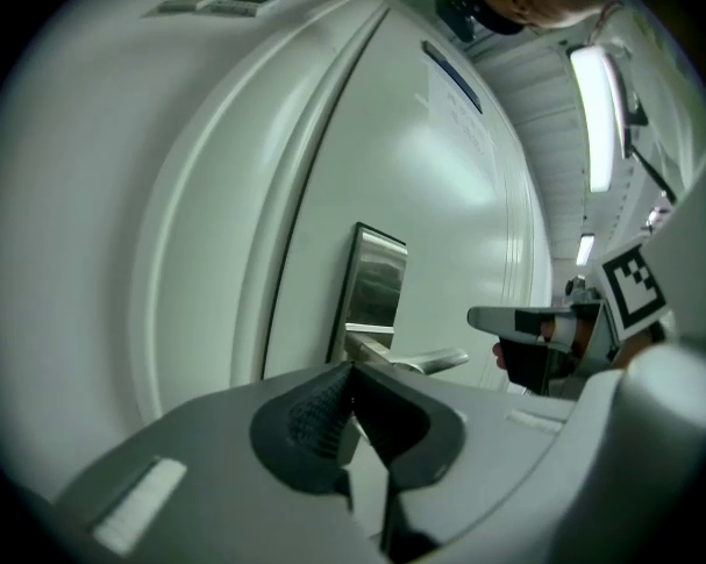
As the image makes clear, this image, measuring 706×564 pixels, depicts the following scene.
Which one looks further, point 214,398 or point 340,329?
point 340,329

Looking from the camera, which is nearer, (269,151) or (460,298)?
(269,151)

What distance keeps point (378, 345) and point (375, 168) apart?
0.19m

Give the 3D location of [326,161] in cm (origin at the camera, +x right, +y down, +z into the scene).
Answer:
(-2.7, -11.9, 15.2)

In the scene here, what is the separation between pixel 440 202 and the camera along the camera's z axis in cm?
23.8

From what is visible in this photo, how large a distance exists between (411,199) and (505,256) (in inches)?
16.33

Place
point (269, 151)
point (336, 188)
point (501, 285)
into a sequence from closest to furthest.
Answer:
point (269, 151) → point (336, 188) → point (501, 285)

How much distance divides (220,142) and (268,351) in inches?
6.94

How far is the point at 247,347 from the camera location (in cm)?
13.3

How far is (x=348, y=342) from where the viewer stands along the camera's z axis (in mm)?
162

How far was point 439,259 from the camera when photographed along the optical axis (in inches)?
9.56

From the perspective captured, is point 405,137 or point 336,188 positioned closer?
point 336,188

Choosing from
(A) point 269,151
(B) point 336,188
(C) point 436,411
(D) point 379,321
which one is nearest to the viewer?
(C) point 436,411

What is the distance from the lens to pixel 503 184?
0.40 meters

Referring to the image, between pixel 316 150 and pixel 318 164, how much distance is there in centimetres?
1.6

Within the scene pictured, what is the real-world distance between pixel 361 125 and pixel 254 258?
0.19m

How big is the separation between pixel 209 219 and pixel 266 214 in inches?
1.77

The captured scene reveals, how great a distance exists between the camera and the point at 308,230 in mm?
151

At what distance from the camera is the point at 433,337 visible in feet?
0.82

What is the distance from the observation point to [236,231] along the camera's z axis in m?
0.12

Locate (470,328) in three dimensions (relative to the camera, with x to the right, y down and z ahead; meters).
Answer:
(0.241, 0.097, 0.316)

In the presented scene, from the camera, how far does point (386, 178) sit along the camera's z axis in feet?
0.61

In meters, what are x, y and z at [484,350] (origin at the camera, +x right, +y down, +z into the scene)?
(0.341, 0.180, 0.378)
